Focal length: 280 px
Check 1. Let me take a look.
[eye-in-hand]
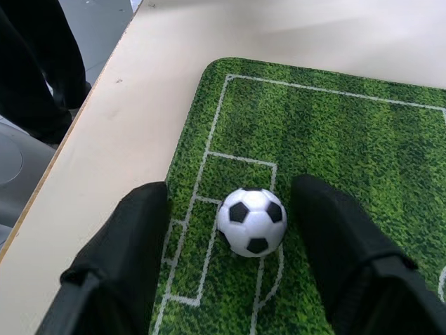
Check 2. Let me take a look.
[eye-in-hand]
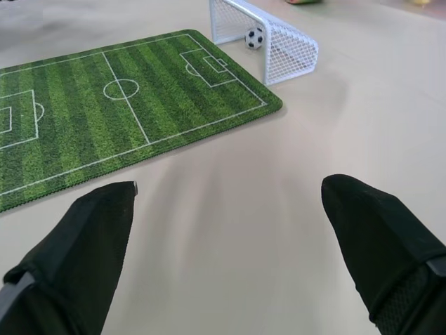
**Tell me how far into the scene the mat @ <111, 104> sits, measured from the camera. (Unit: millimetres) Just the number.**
232

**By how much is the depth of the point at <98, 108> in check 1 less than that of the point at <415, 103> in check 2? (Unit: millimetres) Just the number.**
110

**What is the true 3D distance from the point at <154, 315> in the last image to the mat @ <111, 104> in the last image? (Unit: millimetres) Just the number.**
174

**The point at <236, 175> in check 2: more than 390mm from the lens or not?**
no

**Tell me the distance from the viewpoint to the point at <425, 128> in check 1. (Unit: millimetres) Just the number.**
124

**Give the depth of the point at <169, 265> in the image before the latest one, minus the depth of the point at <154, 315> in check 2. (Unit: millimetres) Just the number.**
-31

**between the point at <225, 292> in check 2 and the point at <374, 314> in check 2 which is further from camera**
point at <225, 292> in check 2

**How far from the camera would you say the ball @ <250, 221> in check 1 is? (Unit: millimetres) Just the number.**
85

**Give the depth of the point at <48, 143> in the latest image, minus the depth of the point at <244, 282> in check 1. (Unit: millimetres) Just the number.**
107

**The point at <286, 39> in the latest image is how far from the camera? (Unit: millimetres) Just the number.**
241

